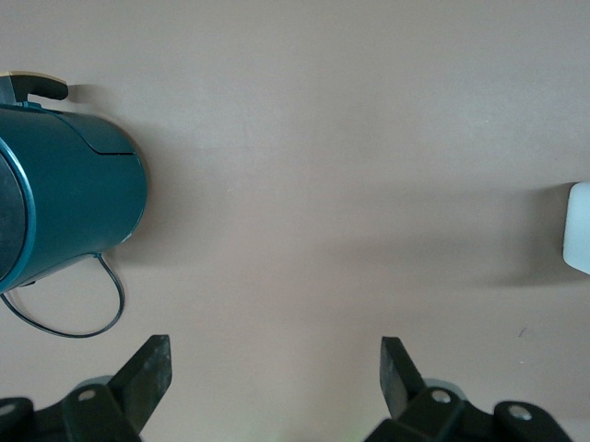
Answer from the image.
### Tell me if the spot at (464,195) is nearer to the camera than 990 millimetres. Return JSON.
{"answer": true}

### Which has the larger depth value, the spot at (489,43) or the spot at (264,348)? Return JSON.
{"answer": "spot at (264,348)"}

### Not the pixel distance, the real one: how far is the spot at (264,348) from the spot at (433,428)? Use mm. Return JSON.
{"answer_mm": 592}

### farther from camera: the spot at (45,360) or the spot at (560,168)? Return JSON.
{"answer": "spot at (45,360)"}

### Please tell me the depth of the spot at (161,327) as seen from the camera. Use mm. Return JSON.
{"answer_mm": 648}

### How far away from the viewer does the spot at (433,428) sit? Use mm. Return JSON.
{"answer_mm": 90}

